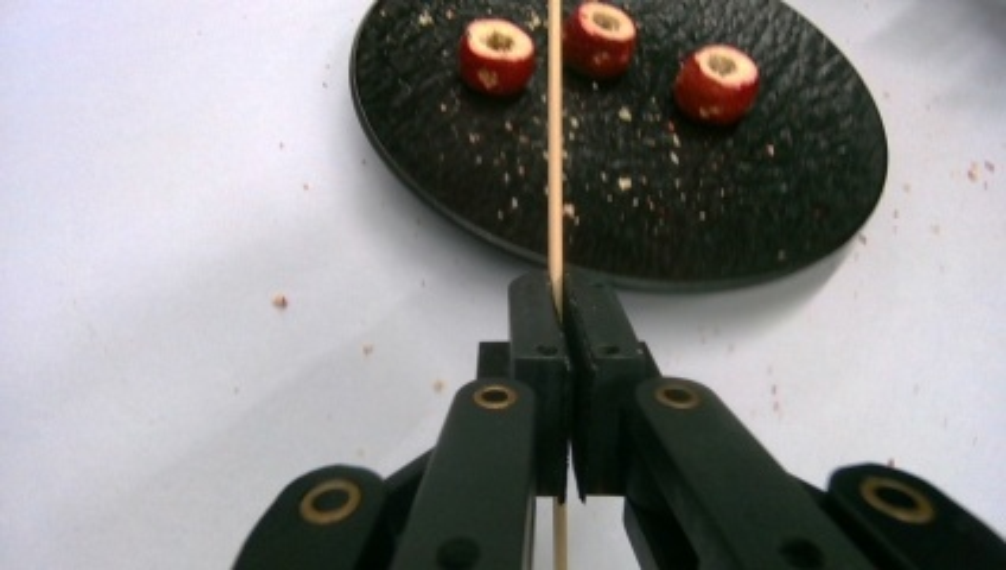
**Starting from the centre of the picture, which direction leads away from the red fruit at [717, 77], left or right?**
left

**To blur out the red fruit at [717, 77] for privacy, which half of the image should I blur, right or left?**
right

